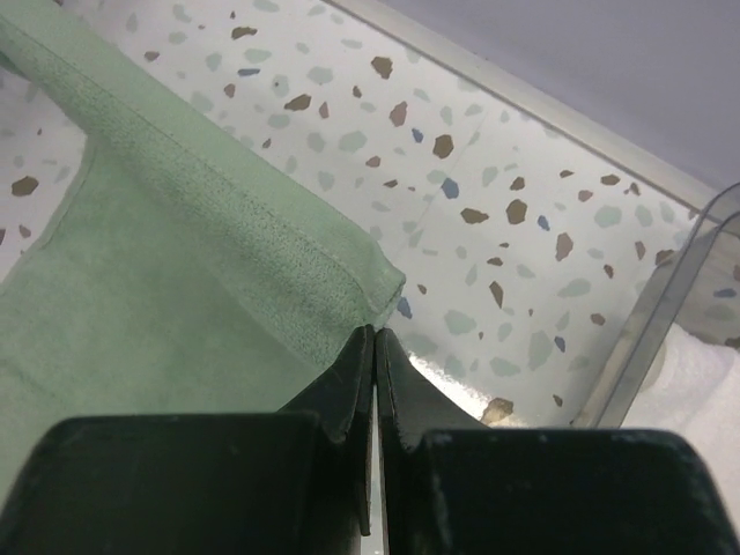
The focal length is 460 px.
**Question:** How far is point (269, 93) from where the picture was taken?
Options: 20.6cm | 33.5cm | 88.5cm | 54.5cm
**Answer:** 33.5cm

**Question:** Depth reading at point (600, 223)?
Options: 15.8cm | 32.3cm
**Answer:** 32.3cm

**Question:** So how far away from us is point (485, 376) in this picture?
Options: 30.5cm | 62.0cm
**Answer:** 30.5cm

**Question:** What depth does the camera see point (545, 52) at?
Options: 31.0cm | 62.2cm
**Answer:** 31.0cm

**Question:** What's farther from the viewpoint: point (263, 43) or point (650, 84)?
Options: point (650, 84) | point (263, 43)
**Answer:** point (263, 43)

**Question:** point (327, 90) further than 18cm from cam
Options: No | Yes
**Answer:** Yes

